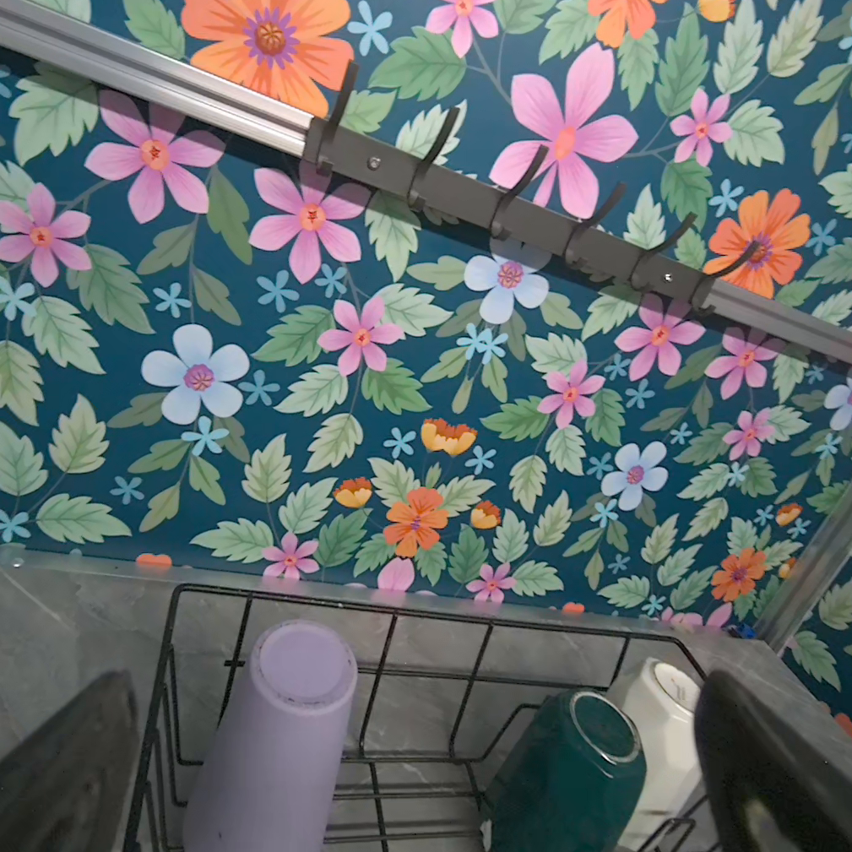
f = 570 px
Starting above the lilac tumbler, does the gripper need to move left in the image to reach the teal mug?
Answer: no
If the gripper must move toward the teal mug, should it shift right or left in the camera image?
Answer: right
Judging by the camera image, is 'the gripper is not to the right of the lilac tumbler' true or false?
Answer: false
